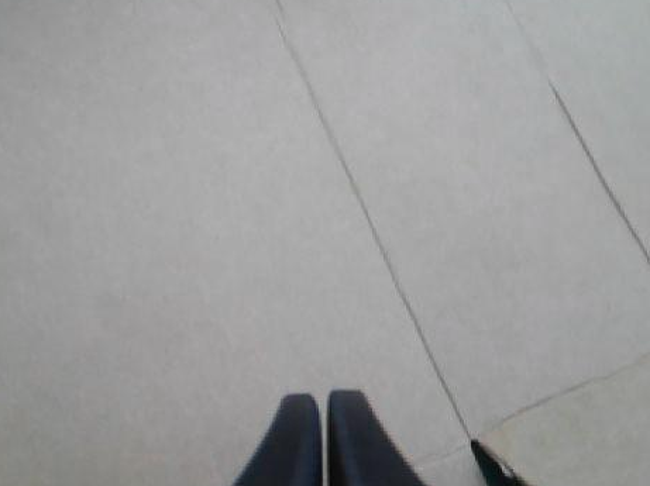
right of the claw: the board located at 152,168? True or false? False.
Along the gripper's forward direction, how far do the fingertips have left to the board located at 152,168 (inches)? ~5.3in.
